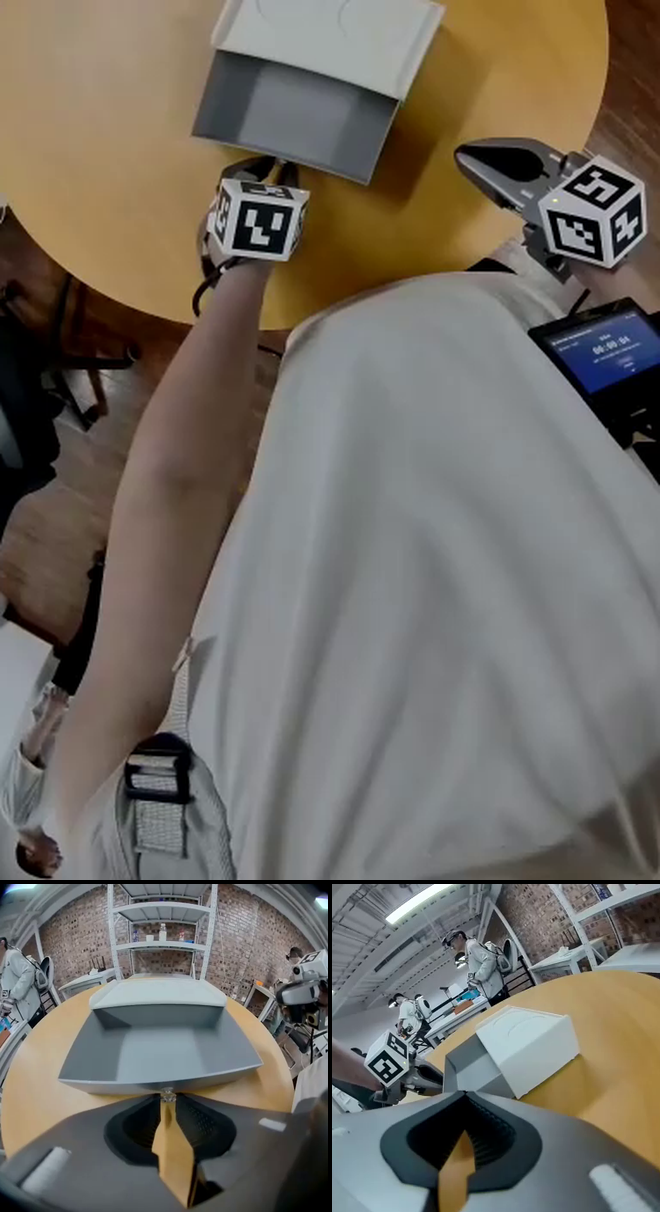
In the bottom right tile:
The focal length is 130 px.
Prompt: How far off is the spot at (522, 928) from whoever took this picture? Answer in cm. Answer in JSON.
Response: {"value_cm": 202.2}

Prompt: Which has more distance from the camera: the spot at (351, 1076) or the spot at (539, 912)? Answer in JSON.
Response: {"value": "spot at (539, 912)"}

Prompt: Tell me: the spot at (578, 984) or the spot at (424, 1107), which is nearer the camera? Answer in JSON.
Response: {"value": "spot at (424, 1107)"}

Prompt: Find the distance between the spot at (578, 984) and the spot at (351, 1076). Answer in cm. Answer in JSON.
Response: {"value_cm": 75.0}

